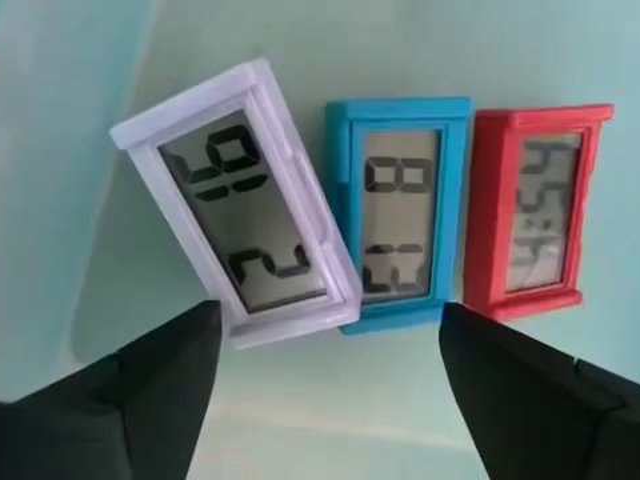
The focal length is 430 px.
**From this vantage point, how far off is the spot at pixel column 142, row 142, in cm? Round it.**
About 9 cm.

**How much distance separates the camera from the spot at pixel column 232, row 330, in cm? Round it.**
About 11 cm.

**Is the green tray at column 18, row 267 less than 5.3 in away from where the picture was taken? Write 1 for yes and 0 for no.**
1

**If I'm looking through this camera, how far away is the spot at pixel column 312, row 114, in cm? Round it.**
About 12 cm.

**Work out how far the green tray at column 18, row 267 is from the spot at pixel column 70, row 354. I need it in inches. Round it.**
About 1 in.

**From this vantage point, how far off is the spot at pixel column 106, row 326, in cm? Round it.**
About 11 cm.

